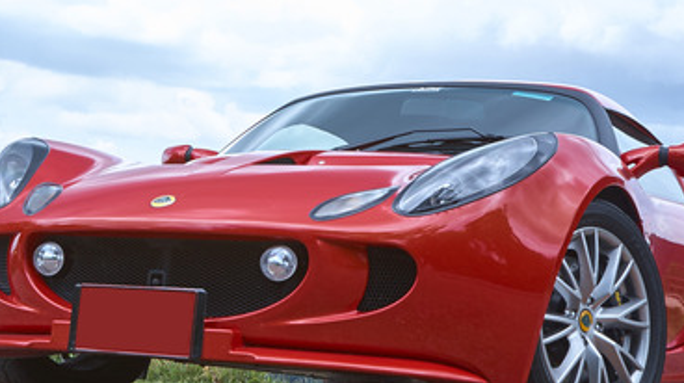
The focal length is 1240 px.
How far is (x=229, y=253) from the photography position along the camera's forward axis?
3.80 meters

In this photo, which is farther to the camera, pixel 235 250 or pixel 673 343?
pixel 673 343

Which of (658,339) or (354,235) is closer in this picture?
(354,235)

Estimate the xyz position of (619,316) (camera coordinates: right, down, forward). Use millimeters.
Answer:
(904, 410, 4200)

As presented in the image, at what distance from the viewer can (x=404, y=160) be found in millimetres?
4239

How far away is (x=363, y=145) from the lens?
4.76 metres

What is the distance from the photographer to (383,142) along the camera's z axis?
477 cm

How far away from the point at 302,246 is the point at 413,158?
0.72 metres

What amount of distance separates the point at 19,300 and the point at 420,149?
1.56 metres

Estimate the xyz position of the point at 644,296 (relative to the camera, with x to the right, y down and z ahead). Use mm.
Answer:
(1004, 351, 4296)

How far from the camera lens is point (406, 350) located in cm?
363

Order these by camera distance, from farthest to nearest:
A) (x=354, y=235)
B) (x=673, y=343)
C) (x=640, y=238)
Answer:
(x=673, y=343), (x=640, y=238), (x=354, y=235)

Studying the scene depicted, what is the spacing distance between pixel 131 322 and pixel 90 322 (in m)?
0.15

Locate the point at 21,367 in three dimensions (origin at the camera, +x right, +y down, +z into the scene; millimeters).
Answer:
(-1197, 659, 4570)

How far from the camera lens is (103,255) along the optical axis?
396 centimetres

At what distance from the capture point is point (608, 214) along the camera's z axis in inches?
161

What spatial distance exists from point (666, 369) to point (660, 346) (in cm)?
55

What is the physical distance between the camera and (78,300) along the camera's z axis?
3843mm

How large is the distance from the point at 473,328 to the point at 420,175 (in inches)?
20.1

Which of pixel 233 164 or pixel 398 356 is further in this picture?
pixel 233 164

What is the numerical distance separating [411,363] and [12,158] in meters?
1.77

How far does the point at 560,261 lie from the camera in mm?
3774

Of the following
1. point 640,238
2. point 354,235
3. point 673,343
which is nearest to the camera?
point 354,235
